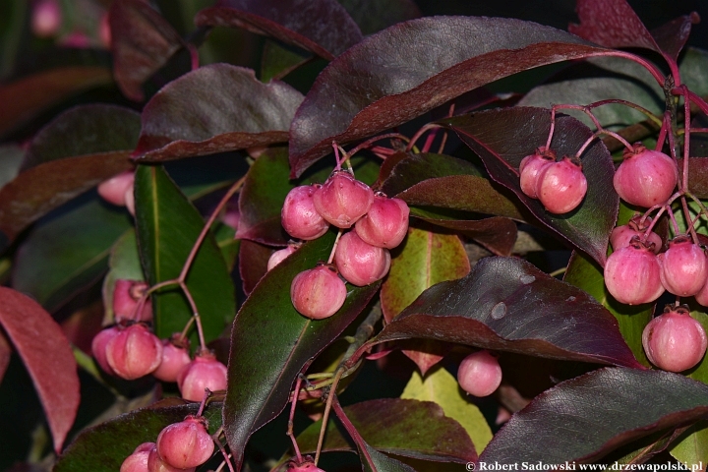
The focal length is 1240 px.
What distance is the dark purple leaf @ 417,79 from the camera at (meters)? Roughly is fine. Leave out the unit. 0.24
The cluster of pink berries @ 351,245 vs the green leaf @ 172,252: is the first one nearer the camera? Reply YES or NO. YES
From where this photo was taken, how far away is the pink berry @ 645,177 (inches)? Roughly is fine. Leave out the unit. 9
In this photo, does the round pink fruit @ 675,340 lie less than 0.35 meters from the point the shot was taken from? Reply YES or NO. YES
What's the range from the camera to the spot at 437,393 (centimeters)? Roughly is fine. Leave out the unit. 26
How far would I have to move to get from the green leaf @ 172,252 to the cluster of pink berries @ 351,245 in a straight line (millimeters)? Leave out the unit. 65
